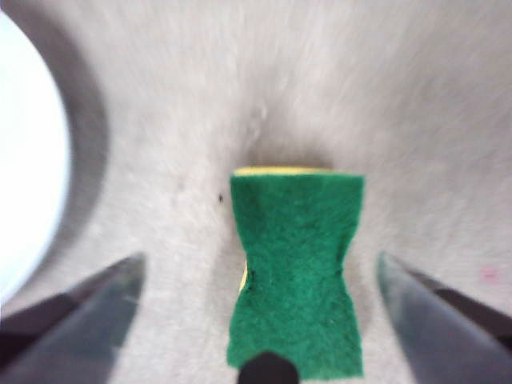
In the comparison of the sponge and the plate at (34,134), the gripper's nearest is the sponge.
